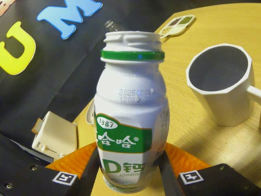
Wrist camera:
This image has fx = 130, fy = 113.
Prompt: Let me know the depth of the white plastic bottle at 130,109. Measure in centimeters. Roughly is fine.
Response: 8 cm

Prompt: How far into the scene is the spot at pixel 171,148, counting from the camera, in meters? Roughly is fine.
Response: 0.12 m

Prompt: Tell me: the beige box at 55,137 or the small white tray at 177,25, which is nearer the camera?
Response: the beige box

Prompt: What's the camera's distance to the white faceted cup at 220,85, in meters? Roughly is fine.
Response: 0.17 m

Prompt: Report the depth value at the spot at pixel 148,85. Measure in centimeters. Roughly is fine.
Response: 8 cm

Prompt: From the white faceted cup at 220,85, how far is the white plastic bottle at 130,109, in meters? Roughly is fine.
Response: 0.17 m

